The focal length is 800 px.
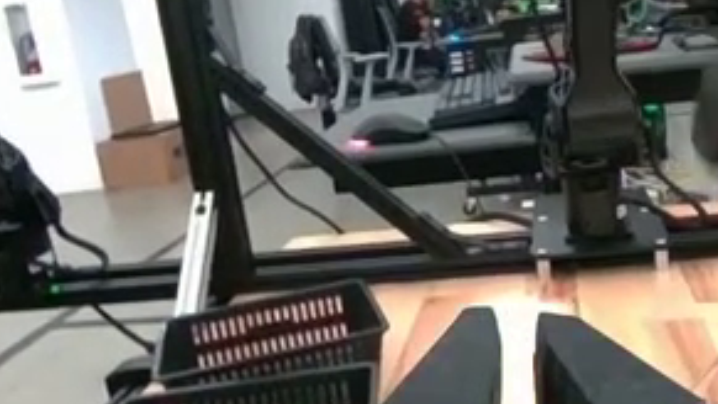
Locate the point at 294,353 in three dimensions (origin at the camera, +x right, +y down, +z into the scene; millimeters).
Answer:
(-46, 114, 615)

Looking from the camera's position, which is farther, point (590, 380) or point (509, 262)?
point (509, 262)

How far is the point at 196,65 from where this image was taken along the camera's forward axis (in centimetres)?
78.7

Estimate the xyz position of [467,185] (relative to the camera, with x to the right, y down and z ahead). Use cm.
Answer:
(15.5, -2.3, 112.6)

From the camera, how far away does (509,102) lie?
1.185 meters

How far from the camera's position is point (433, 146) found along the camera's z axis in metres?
1.142

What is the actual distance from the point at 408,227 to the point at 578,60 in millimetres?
243

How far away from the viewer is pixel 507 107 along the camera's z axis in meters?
1.188

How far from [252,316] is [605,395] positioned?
0.580 metres

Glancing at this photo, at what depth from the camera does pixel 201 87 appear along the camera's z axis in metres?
0.792

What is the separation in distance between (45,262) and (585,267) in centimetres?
58.3

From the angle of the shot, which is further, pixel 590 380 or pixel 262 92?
pixel 262 92

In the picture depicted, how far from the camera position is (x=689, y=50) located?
42.51 inches

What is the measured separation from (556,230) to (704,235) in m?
0.140

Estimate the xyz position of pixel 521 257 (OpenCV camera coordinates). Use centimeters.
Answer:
(15.8, 5.4, 76.4)

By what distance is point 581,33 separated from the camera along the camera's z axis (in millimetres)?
653

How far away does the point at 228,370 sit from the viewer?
614 millimetres

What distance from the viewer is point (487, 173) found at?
1.128 metres

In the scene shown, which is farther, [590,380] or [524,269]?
[524,269]

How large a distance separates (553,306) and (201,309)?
1.061ft

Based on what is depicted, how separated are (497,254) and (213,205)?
28.5 cm
